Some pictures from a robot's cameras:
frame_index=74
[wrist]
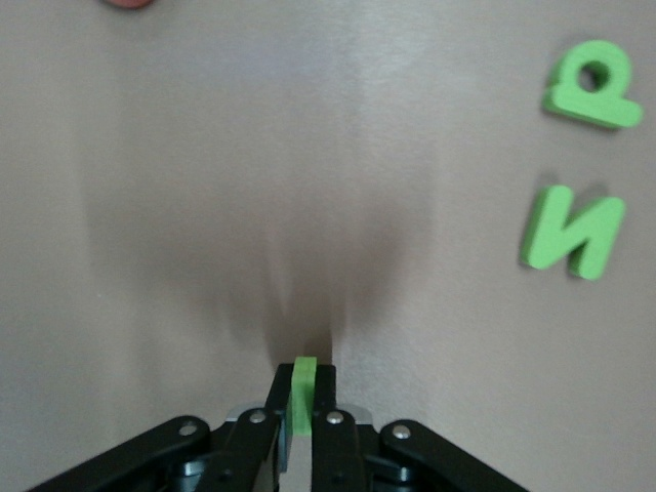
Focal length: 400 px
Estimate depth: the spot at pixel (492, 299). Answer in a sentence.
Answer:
The camera sees the spot at pixel (492, 299) at a depth of 6.3 in.
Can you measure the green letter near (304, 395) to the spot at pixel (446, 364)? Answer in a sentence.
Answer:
The direct distance between the green letter near (304, 395) and the spot at pixel (446, 364) works out to 2.5 in.
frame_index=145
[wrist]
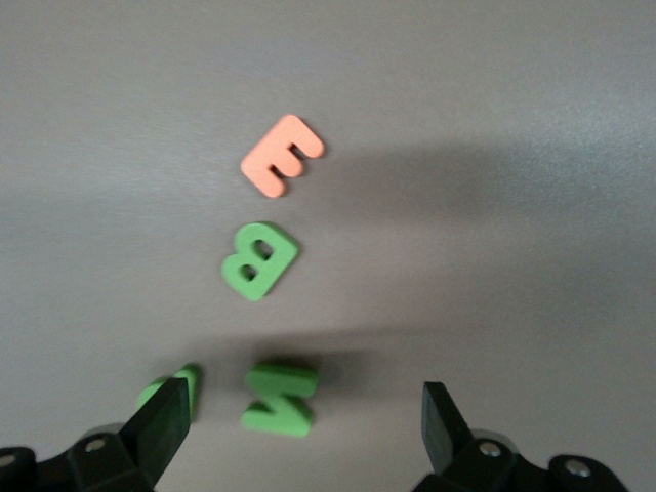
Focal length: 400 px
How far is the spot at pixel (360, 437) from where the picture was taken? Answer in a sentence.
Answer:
Measured from the camera, the spot at pixel (360, 437) is 7.5 in away.
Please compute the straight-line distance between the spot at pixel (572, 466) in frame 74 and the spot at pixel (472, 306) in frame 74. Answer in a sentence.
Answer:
The Euclidean distance from the spot at pixel (572, 466) in frame 74 to the spot at pixel (472, 306) in frame 74 measures 3.6 in.
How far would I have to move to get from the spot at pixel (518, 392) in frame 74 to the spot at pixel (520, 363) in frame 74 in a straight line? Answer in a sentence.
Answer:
The 3D distance between the spot at pixel (518, 392) in frame 74 and the spot at pixel (520, 363) in frame 74 comes to 0.5 in.
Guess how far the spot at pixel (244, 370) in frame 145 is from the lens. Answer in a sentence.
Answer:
The camera depth at the spot at pixel (244, 370) in frame 145 is 7.4 in.
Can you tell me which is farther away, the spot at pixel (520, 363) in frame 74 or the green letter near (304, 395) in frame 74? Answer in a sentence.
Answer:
Of the spot at pixel (520, 363) in frame 74 and the green letter near (304, 395) in frame 74, the more distant from the viewpoint is the spot at pixel (520, 363) in frame 74.
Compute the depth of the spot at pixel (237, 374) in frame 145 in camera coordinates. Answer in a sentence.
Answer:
Measured from the camera, the spot at pixel (237, 374) in frame 145 is 7.4 in away.
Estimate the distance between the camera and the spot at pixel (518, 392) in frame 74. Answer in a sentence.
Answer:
The distance between the lens and the spot at pixel (518, 392) in frame 74 is 6.7 in.
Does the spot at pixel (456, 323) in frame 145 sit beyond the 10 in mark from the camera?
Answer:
No.
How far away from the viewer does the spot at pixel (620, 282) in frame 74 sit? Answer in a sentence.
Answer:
Relative to the camera, the spot at pixel (620, 282) in frame 74 sits at a depth of 6.3 in.
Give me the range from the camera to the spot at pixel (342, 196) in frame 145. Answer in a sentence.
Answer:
From where the picture was taken, the spot at pixel (342, 196) in frame 145 is about 6.8 in away.
